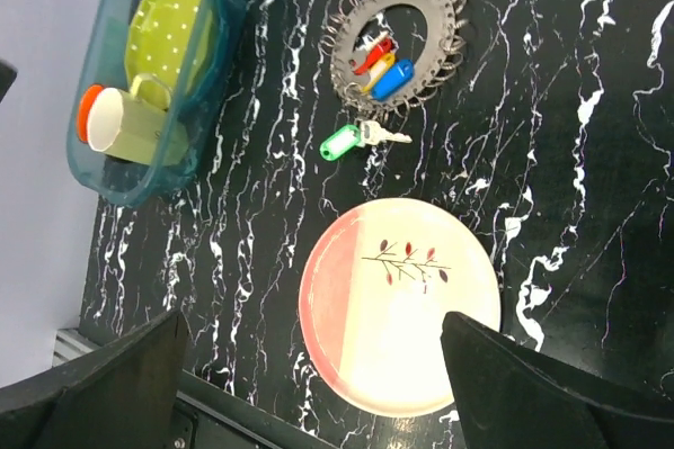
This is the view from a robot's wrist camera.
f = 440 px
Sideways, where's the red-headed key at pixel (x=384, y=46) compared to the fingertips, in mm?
About 73mm to the right, I think.
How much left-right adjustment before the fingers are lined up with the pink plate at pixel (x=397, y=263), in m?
0.079m to the right, approximately.
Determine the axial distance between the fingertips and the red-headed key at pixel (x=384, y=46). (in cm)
38.4cm from the fingertips.
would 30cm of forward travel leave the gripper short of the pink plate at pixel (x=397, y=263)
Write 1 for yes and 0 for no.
0
